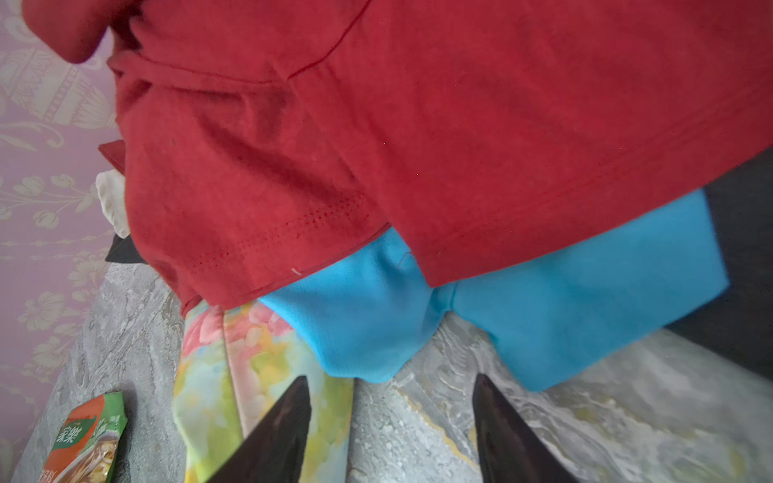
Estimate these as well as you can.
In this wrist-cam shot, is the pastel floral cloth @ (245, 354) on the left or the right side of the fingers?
left

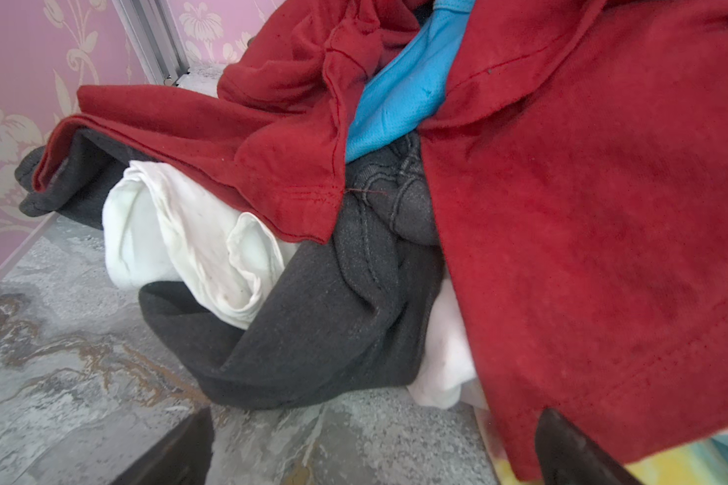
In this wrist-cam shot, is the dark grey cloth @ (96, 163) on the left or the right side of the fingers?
left

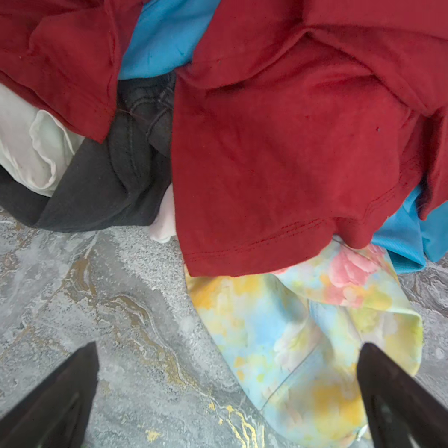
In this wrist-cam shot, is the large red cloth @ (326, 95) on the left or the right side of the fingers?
right

